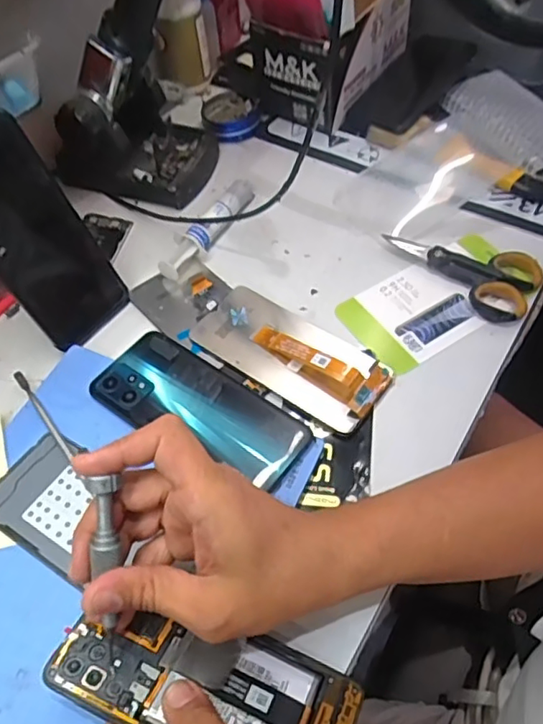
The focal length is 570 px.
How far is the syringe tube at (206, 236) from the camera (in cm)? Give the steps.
Edge pixels: (247, 181), (165, 278)
True size ≈ 11.6 cm
Apparent size = sqrt((247 - 165)^2 + (278 - 181)^2) = 127 px
Depth = focal length * true size / apparent size = 570 * 11.6 / 127 = 52.1 cm
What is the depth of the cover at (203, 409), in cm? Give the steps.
Edge pixels: (115, 360), (288, 470)
True size ≈ 15.2 cm
Apparent size = sqrt((288 - 115)^2 + (470 - 360)^2) = 205 px
Depth = focal length * true size / apparent size = 570 * 15.2 / 205 = 42.3 cm
